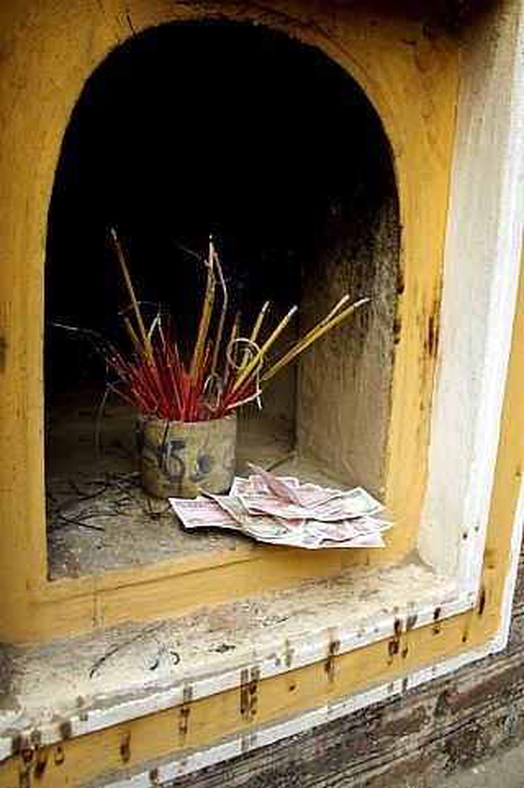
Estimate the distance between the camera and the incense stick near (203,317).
about 131 cm
